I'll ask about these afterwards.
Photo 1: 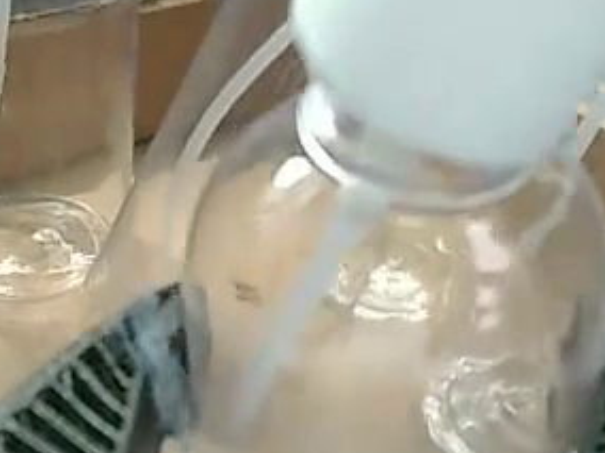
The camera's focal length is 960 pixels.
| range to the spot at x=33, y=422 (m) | 0.098 |
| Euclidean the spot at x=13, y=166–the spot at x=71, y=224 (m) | 0.018 |
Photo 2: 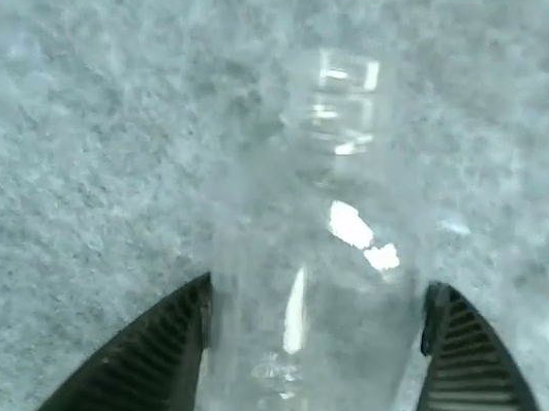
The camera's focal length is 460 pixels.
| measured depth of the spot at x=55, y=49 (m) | 0.095 |
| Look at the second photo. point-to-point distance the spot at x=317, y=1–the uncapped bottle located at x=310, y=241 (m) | 0.053 |
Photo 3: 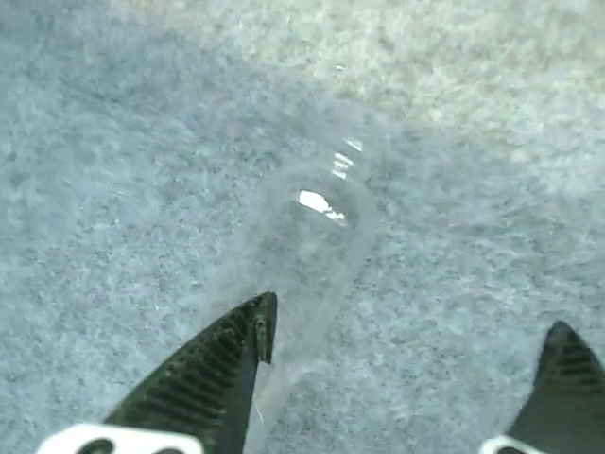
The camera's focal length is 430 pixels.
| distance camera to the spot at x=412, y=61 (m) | 0.149 |
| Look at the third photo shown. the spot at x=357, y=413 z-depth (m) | 0.158 |
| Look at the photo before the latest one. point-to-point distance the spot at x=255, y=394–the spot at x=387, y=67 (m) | 0.090 |
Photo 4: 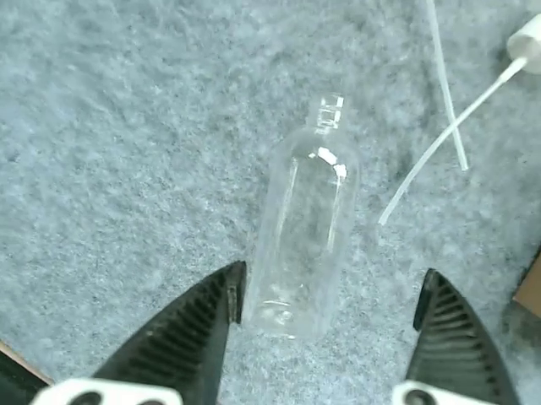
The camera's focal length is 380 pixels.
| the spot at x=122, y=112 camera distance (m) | 0.184 |
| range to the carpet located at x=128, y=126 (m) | 0.185 |
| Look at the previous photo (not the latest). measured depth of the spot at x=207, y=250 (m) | 0.171 |
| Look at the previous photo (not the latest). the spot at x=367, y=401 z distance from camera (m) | 0.157 |
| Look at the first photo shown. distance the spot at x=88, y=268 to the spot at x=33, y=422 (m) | 0.101 |
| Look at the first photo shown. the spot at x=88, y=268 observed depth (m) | 0.197 |
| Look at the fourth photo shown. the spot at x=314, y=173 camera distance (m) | 0.195 |
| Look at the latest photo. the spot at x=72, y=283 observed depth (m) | 0.196 |
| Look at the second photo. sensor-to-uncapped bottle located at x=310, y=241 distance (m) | 0.113 |
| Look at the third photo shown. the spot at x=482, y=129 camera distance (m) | 0.144 |
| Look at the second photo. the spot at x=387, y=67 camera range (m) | 0.097 |
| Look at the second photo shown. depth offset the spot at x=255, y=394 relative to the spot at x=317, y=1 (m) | 0.035 |
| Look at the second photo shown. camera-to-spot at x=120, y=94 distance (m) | 0.099 |
